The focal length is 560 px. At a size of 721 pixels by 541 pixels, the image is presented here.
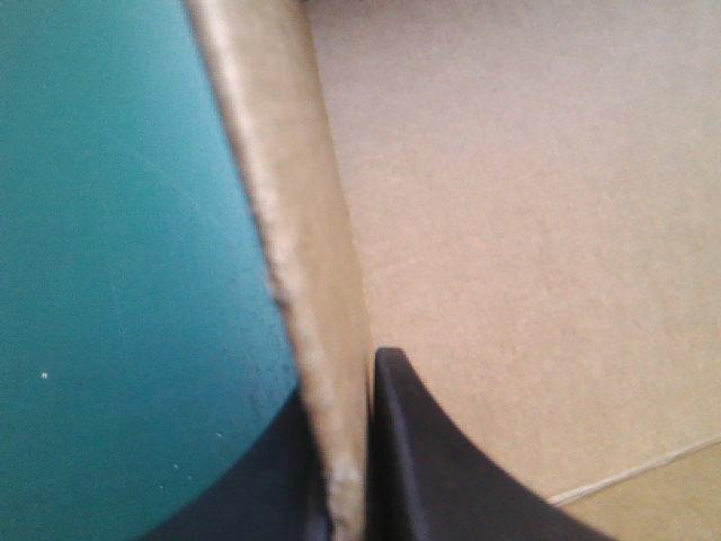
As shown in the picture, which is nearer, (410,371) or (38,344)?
(410,371)

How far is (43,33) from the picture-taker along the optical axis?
413mm

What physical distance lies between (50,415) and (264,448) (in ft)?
1.05

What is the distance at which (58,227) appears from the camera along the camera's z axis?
37.5 centimetres

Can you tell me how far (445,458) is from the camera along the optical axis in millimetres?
76

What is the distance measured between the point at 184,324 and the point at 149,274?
41mm

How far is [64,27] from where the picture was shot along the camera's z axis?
413 millimetres

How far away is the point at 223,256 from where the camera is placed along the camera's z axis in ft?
1.21

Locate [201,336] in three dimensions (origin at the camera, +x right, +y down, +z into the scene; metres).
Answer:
(-0.098, 0.059, 0.353)

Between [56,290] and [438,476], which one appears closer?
[438,476]

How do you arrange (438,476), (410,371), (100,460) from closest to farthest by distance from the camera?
(438,476) → (410,371) → (100,460)

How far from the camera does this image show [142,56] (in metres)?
0.41

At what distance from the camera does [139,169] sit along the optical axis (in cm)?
38.7

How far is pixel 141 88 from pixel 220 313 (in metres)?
0.18

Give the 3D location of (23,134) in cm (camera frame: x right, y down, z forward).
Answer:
(-23.3, -7.6, 39.5)

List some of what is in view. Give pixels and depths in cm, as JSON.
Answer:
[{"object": "teal-green cover", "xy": [114, 283], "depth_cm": 36.3}]

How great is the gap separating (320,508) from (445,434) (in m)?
0.03

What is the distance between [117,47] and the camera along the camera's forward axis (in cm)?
41.3
